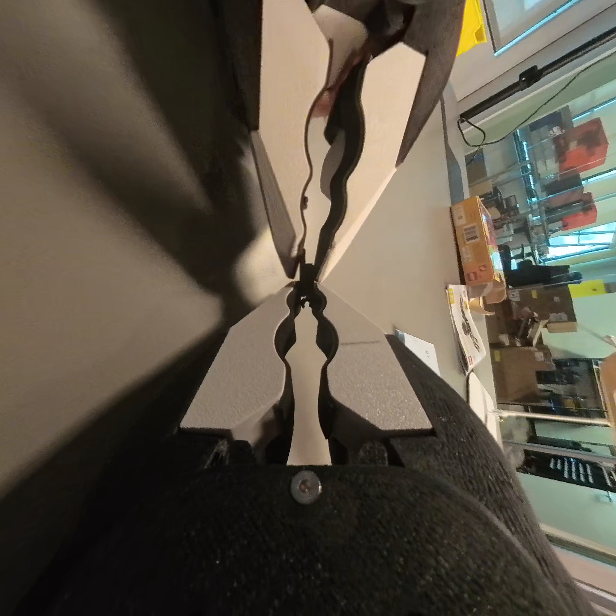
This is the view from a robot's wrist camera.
I'd like to know the distance between point (218, 36) and point (537, 164). Measure in millimeters. Digits only. 3860
Of point (30, 210) and point (559, 190), which lies nearer to the camera? point (30, 210)
Estimate the camera's range to point (51, 254). Measure in millimeters. Digits only. 88
Is the gap between the camera and point (537, 164) smaller than 6000 millimeters? yes
What's the depth to point (218, 36)? Measure in millimeters. Digits only. 154
What's the spatial distance between point (467, 268) and point (559, 190)? Measure in millimeters. Digits only. 4540
Point (346, 245) is how far from the camera? Measure in millimeters. Digits only. 132
distance from point (346, 245) to point (51, 254)? Measure in millimeters. Digits only. 117
